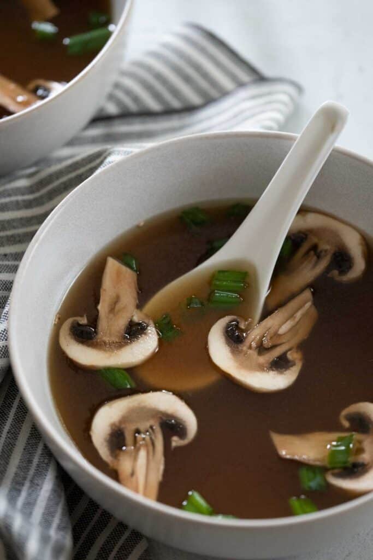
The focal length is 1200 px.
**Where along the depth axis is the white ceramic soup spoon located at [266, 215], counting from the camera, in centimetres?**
approx. 49cm

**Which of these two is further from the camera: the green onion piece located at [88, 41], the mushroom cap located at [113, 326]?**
the green onion piece

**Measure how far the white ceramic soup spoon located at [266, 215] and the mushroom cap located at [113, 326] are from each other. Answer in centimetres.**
approx. 8cm

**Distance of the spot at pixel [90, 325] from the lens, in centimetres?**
approx. 48cm

